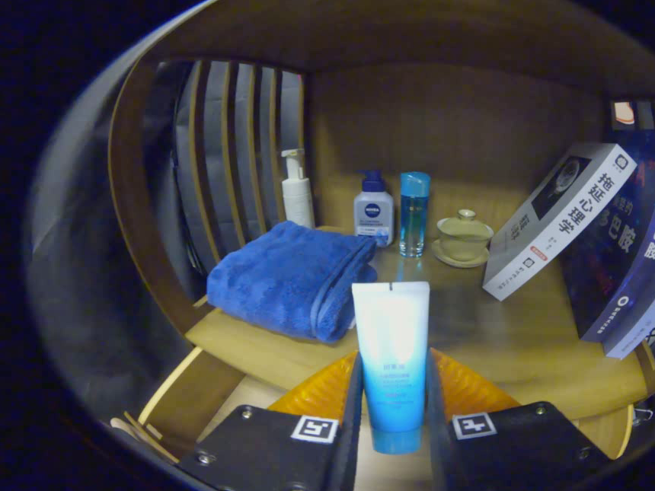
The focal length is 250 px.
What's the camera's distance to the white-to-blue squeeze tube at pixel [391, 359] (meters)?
0.111 meters
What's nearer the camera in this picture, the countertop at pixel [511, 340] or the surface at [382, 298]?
the surface at [382, 298]
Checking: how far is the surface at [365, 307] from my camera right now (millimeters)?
117 millimeters
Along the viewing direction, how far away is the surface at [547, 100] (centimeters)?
19.4 centimeters
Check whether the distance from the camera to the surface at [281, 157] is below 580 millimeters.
yes
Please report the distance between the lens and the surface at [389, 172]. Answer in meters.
0.381 meters
